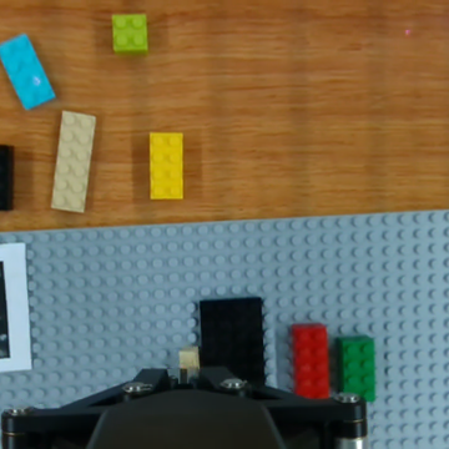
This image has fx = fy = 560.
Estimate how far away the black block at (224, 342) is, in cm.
28.0
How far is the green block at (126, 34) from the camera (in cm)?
26.2
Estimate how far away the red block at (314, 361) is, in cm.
28.8
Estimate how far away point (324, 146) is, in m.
0.286
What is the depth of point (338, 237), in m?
0.289
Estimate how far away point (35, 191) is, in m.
0.282
